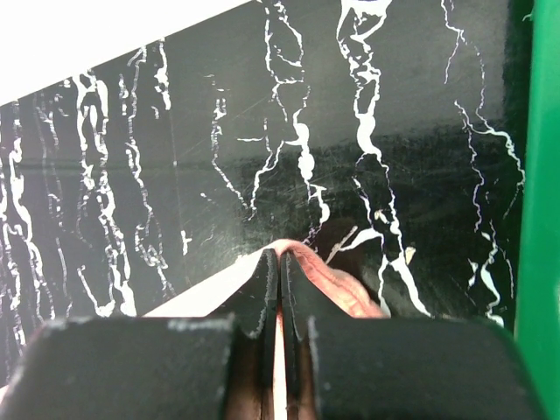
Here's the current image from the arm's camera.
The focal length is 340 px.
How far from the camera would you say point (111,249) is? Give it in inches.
Looks like 10.6 in.
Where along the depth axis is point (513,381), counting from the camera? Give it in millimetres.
Point (513,381) sits about 31 mm away.
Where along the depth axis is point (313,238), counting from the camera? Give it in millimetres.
Roughly 179 mm.
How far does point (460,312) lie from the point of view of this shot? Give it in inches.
Roughly 5.8 in from the viewpoint.
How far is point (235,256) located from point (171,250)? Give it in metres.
About 0.056 m apart.
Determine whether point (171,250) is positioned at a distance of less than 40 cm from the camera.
Yep.
